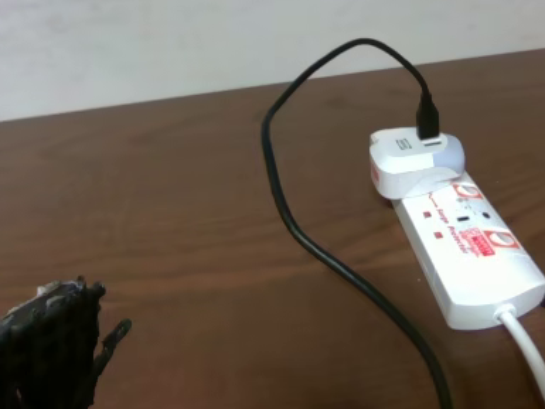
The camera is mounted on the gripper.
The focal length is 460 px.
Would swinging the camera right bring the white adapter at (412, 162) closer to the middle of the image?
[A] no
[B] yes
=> [B] yes
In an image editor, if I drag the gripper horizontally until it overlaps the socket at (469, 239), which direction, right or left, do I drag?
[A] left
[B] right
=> [B] right
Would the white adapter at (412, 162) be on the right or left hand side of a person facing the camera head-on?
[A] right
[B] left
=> [B] left
